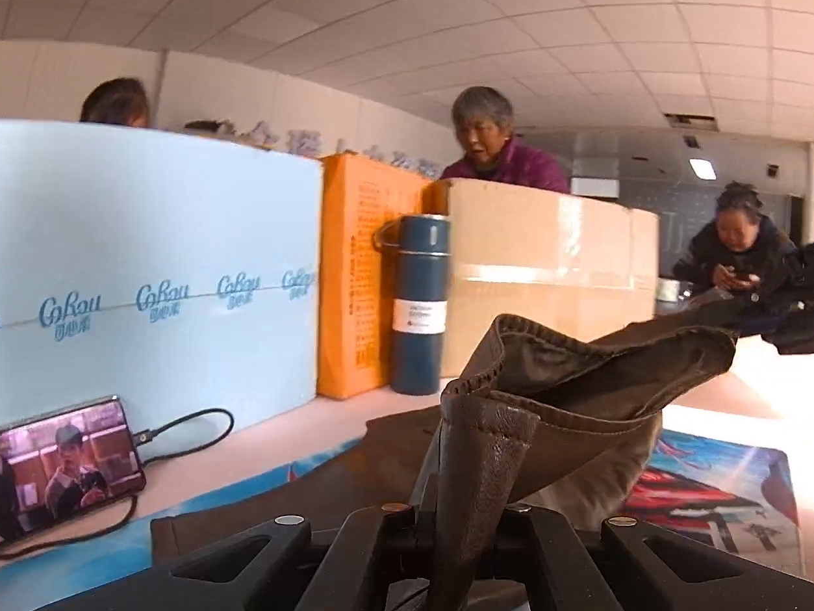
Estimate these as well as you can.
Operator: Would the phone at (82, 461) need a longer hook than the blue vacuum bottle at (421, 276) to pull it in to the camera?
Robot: No.
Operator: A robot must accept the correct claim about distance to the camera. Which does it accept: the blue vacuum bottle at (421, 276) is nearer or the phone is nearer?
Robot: The phone is nearer.
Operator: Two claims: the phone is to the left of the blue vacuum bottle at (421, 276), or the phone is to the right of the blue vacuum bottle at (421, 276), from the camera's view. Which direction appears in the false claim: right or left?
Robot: Right.
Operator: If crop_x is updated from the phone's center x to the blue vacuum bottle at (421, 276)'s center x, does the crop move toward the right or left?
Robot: Right.
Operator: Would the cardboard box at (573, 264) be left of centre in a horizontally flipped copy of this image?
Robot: Yes.
